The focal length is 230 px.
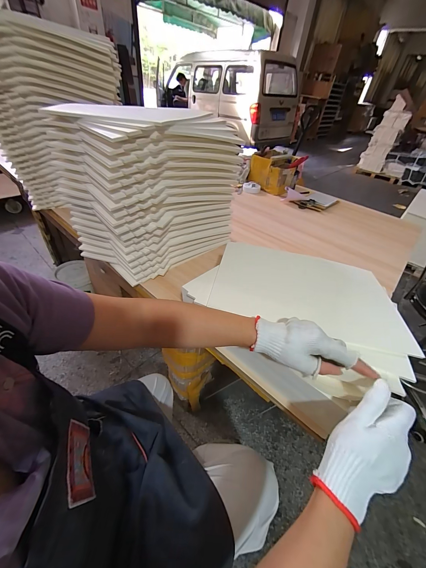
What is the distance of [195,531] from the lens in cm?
37.9

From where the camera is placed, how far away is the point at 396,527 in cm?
104.8

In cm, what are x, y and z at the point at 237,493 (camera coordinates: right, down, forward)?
(4.3, 37.1, 40.5)

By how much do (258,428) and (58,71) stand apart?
164.9cm

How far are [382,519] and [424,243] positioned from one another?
4.250 feet

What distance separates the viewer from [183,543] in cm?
37.2

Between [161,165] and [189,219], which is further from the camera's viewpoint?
[189,219]

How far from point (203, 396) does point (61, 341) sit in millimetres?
1148

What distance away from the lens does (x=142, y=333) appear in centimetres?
35.8

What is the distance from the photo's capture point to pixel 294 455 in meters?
1.17

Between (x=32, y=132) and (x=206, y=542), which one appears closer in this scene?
(x=206, y=542)

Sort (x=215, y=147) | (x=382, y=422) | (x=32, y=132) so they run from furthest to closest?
(x=32, y=132) > (x=215, y=147) > (x=382, y=422)

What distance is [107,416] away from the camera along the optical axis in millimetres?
566

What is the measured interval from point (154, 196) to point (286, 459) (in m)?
1.35

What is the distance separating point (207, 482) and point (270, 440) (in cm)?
93.7

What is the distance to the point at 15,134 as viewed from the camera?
2.441ft

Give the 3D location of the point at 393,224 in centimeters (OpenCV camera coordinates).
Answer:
(89.8, -29.6, 113.9)

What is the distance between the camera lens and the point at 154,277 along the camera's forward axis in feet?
2.10

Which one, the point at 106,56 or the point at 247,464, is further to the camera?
the point at 106,56

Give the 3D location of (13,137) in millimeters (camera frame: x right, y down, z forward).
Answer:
(-655, -482, 751)

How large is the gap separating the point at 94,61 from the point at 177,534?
1165 millimetres

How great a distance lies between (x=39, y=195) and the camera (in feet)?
2.90

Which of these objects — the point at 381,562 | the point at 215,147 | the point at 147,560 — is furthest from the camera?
the point at 381,562
